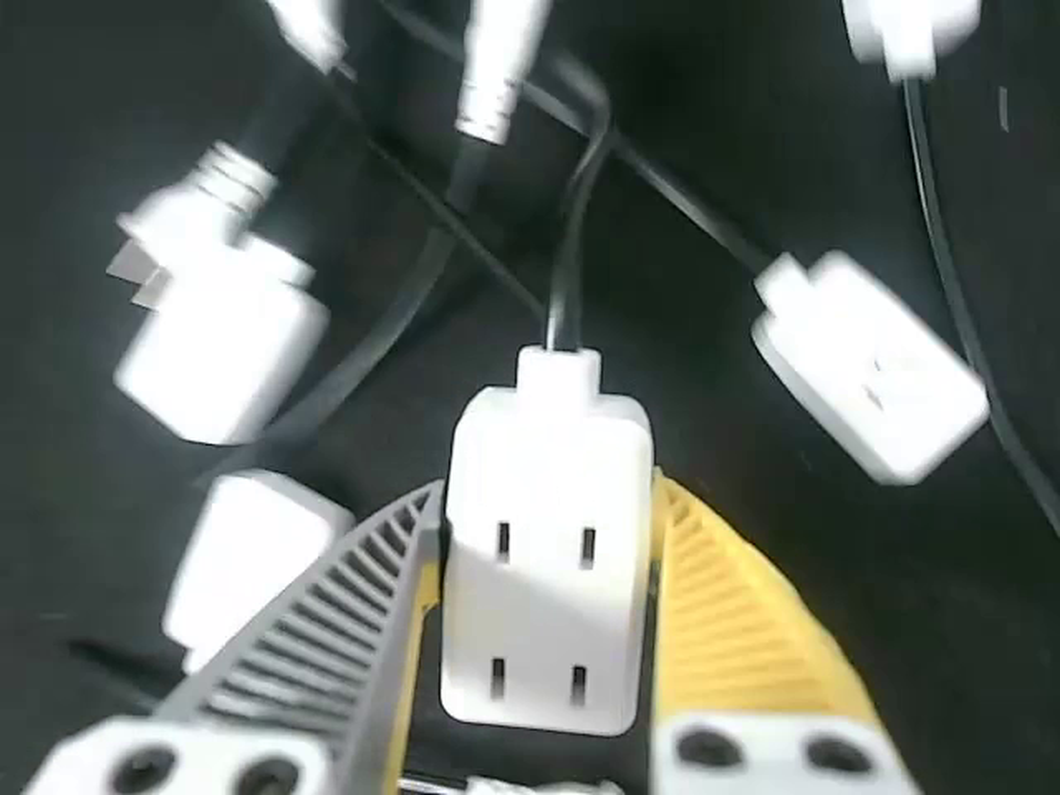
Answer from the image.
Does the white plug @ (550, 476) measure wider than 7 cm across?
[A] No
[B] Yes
[A]
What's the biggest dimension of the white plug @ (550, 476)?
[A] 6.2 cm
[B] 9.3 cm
[A]
